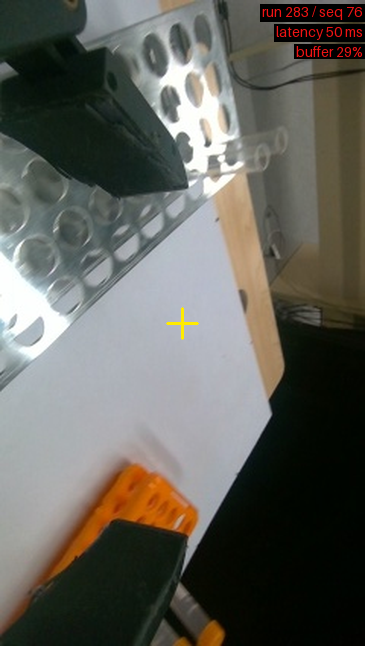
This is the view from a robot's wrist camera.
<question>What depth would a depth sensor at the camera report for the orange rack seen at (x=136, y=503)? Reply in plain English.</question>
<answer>The z-distance from the camera to the orange rack seen at (x=136, y=503) is 0.290 meters.</answer>
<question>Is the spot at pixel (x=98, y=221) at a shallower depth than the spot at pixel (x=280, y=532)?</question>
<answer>Yes</answer>
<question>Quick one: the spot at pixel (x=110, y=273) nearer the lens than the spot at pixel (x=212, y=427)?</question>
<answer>Yes</answer>
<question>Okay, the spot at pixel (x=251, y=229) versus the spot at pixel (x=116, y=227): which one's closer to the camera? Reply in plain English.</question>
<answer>Out of the spot at pixel (x=251, y=229) and the spot at pixel (x=116, y=227), closest to the camera is the spot at pixel (x=116, y=227).</answer>
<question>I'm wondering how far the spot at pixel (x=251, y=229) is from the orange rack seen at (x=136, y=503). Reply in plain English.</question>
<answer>A straight line from the orange rack seen at (x=136, y=503) to the spot at pixel (x=251, y=229) would be 0.365 meters long.</answer>
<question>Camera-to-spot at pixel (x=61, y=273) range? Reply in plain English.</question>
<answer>The spot at pixel (x=61, y=273) lies at roughly 0.160 meters from the camera.</answer>
